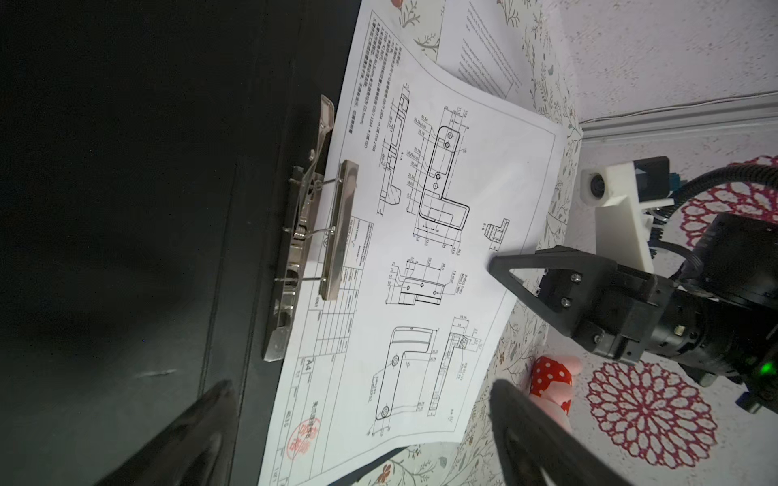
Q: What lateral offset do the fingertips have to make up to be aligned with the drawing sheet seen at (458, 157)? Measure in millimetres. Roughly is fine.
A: right by 80
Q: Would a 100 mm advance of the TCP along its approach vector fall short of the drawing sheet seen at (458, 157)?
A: Yes.
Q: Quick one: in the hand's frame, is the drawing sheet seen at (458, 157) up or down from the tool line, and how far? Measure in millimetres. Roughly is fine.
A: up by 44
